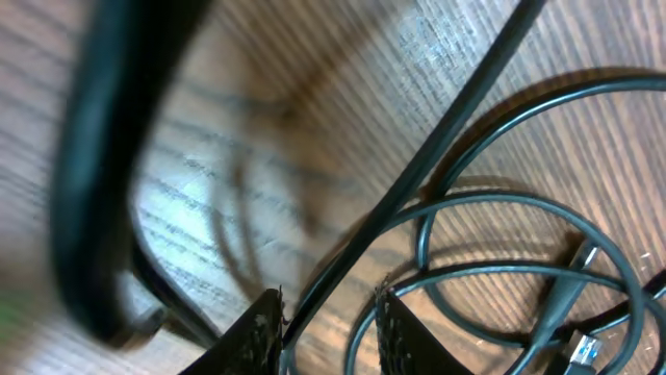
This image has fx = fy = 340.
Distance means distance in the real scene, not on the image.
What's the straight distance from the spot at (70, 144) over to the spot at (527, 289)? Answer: 0.169 m.
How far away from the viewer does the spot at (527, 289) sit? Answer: 0.137 m.
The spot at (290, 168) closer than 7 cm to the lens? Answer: No.
